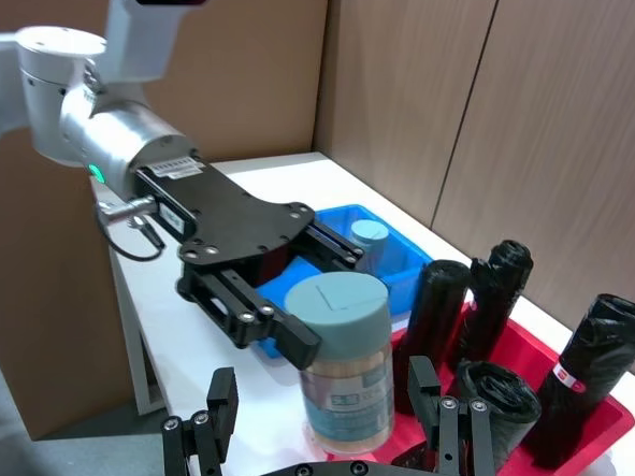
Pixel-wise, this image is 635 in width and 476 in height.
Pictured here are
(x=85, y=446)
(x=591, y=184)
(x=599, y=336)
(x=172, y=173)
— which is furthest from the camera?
(x=85, y=446)

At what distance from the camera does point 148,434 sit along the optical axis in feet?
3.37

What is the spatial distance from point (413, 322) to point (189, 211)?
0.23 metres

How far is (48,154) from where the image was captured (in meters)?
0.31

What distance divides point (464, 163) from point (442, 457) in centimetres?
60.3

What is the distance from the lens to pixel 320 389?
7.75 inches

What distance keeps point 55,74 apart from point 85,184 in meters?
0.54

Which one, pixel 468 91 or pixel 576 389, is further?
pixel 468 91

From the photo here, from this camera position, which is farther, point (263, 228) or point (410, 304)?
point (410, 304)

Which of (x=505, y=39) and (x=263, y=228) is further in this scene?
(x=505, y=39)

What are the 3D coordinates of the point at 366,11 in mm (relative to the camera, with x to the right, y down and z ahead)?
(91, -417, 779)

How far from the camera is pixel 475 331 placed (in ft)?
1.43

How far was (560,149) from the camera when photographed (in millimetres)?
534

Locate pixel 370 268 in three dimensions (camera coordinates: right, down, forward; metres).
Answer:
(0.069, 0.040, 0.559)

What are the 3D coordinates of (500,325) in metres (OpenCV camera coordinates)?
(0.183, 0.087, 0.424)

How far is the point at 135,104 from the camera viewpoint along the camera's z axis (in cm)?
27.2

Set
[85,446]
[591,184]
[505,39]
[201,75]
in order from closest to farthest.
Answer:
[591,184]
[505,39]
[201,75]
[85,446]

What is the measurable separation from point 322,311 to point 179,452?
0.08m

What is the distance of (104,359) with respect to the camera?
97.6 cm

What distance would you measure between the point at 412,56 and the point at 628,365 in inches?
22.01

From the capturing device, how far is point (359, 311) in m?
0.19

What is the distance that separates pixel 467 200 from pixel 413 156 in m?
0.14

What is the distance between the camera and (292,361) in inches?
7.29
